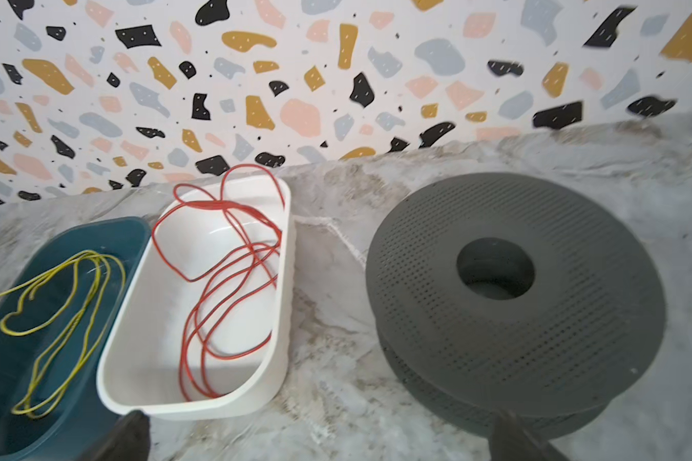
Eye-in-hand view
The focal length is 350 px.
In the wrist camera's frame, what's the left/right, up/down and forward/back translation from the white tray at (187,410) to the dark grey perforated spool at (581,309)? Give it in cm. Positive means right and down and forward. -> +27.0, -7.4, -2.4
Is the dark grey perforated spool at (581,309) too wide for fingers limited to a 8.3 centimetres opening? Answer yes or no. -> yes
